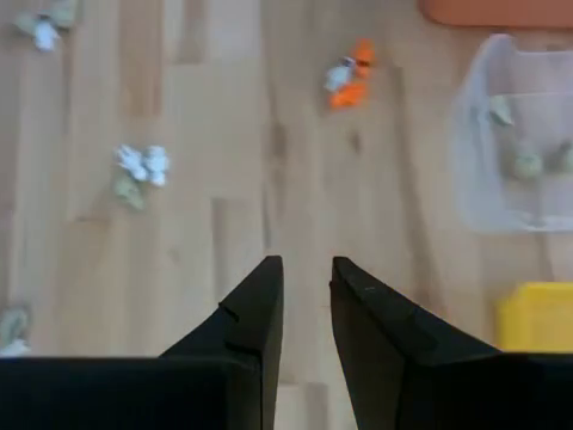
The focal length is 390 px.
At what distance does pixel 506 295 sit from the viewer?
0.32 metres

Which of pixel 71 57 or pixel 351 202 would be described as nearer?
pixel 351 202

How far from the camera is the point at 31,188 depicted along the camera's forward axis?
338mm

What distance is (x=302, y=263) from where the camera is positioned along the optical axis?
323 mm

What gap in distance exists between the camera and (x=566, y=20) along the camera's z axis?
0.34m

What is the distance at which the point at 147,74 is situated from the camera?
0.36 meters

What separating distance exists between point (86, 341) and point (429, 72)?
37.6 centimetres

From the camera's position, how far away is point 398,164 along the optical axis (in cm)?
33.7

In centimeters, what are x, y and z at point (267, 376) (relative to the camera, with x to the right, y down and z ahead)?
(-0.3, 2.9, 6.9)

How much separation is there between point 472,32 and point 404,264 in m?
0.22

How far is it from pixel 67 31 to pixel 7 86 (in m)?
0.08

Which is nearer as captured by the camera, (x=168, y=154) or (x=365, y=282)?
(x=365, y=282)

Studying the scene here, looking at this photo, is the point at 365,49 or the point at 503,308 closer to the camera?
the point at 503,308

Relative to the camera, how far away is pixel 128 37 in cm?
36.3

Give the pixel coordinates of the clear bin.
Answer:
[548, 155]

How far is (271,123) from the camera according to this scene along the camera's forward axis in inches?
13.59

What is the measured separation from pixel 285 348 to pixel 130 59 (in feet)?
0.97

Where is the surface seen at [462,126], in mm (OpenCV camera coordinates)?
(154, -78, 341)
